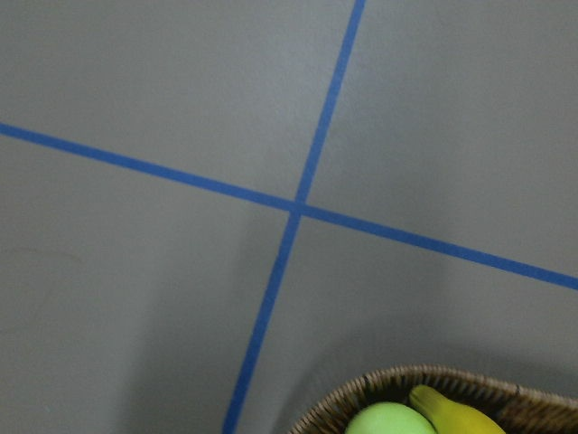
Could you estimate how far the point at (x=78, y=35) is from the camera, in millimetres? roughly 385 millimetres
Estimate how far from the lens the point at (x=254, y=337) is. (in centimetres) roughly 32.6 centimetres
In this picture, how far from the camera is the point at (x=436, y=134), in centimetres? roughly 36.9 centimetres
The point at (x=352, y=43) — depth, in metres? roughly 0.389 metres
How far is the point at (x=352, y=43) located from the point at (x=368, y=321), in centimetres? roughly 25.1 centimetres
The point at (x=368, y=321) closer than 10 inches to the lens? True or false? false
